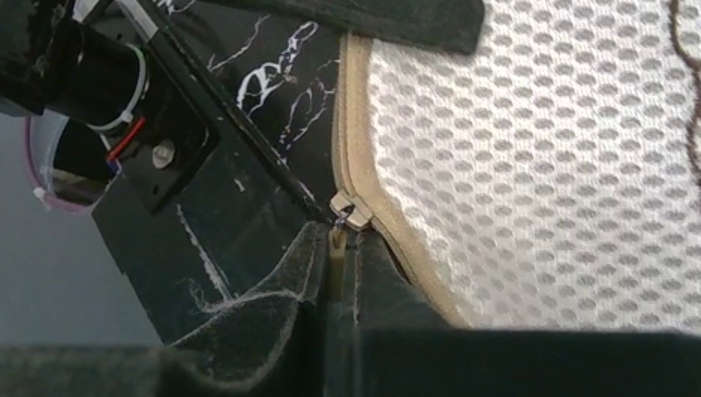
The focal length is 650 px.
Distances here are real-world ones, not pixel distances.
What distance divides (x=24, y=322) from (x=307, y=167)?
10.40 inches

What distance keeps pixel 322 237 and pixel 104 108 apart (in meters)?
0.348

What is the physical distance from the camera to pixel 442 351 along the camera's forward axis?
34 mm

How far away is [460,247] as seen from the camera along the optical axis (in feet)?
0.450

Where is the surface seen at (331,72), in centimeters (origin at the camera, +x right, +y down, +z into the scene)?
(-1.1, -7.2, 36.9)

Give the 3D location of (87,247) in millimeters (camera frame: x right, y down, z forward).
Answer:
(-182, 34, 459)

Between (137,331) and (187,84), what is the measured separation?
0.536 ft

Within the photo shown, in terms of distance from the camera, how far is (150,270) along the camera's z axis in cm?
41.6

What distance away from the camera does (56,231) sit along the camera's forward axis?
1.599 ft

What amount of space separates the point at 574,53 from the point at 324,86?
0.792 ft

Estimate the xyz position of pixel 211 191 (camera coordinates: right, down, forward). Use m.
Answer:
(-0.085, -0.005, 0.405)

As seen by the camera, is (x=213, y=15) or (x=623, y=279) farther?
(x=213, y=15)

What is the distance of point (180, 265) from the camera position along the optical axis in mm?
401

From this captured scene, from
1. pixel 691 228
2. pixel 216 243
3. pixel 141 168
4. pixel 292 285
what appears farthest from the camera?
pixel 141 168

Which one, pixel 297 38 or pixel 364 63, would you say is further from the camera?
pixel 297 38

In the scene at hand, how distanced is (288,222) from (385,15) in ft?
0.772

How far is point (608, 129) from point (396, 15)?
5.2 centimetres

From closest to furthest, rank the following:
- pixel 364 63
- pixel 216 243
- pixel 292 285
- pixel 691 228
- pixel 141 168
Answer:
pixel 292 285 < pixel 691 228 < pixel 364 63 < pixel 216 243 < pixel 141 168

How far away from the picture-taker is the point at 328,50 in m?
0.375

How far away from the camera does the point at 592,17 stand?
13.9cm

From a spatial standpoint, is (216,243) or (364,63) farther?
(216,243)

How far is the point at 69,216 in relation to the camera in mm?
482

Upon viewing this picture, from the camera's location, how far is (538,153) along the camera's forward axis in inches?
5.46
